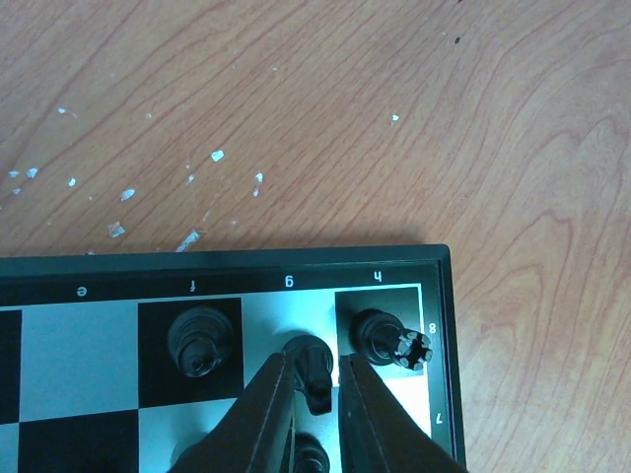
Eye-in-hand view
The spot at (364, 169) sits 6.2 inches from the camera.
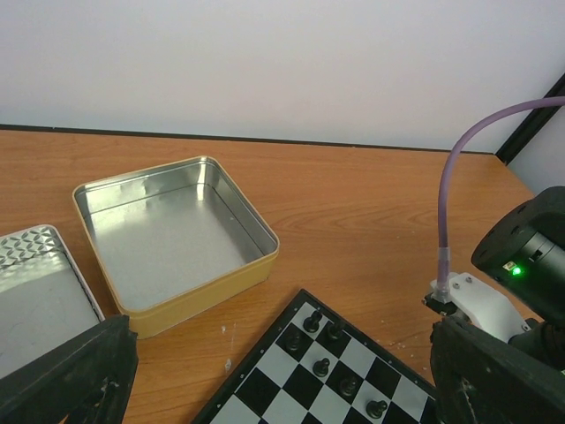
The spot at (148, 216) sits 17.8 inches from the camera.
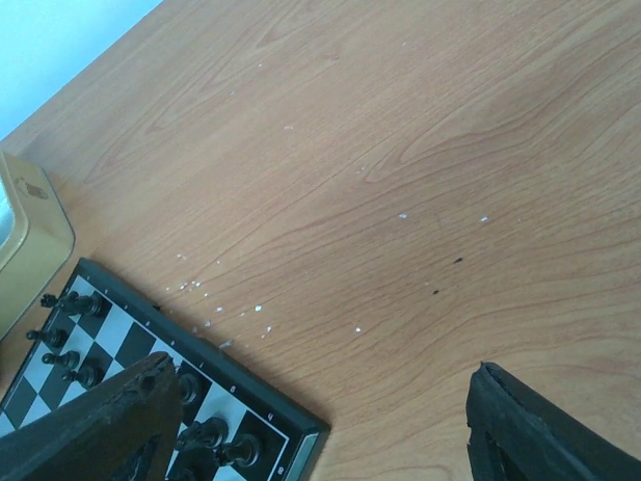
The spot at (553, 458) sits 2.4 inches from the camera.
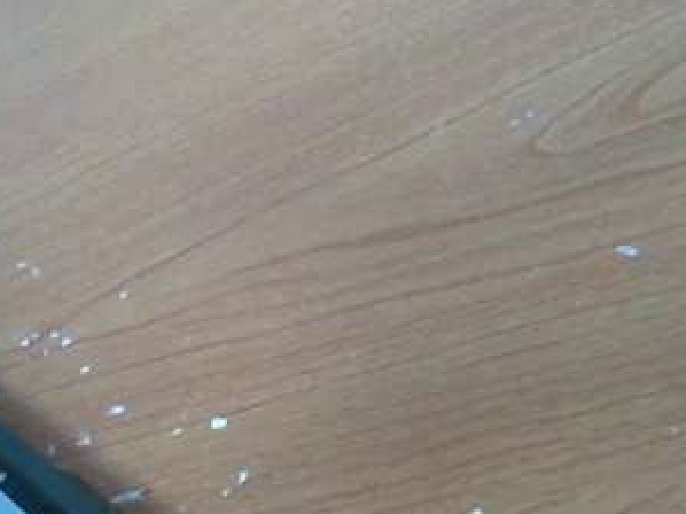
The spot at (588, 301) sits 9.2 inches from the camera.
